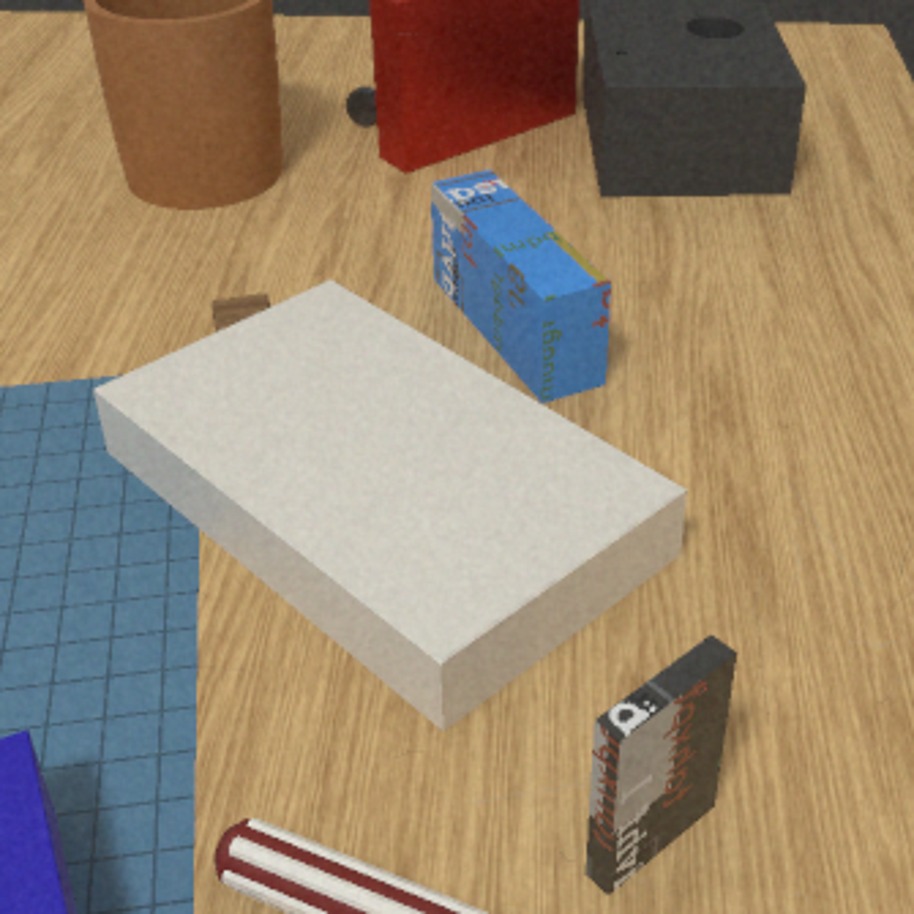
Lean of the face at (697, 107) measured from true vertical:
0°
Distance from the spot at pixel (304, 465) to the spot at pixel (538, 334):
10.3 cm
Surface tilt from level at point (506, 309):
90°
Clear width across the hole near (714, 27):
2.7 cm
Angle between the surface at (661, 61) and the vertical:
90°
